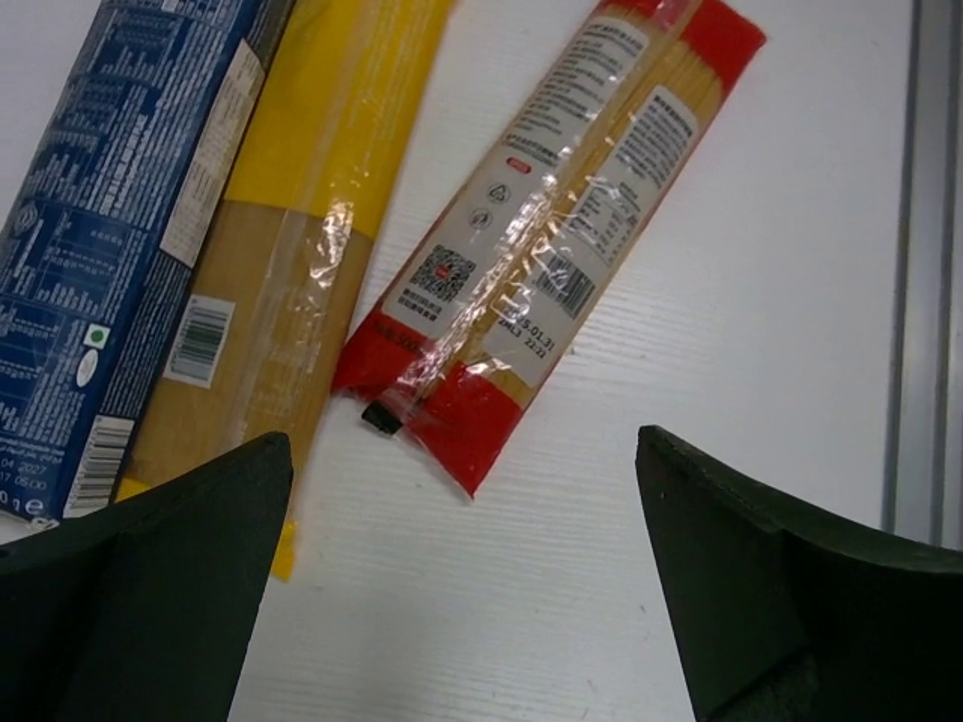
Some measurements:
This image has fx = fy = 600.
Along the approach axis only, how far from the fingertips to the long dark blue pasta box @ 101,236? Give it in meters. 0.103
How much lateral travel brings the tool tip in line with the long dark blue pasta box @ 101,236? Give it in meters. left 0.141
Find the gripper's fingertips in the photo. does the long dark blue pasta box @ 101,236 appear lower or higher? higher
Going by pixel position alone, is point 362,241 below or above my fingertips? above
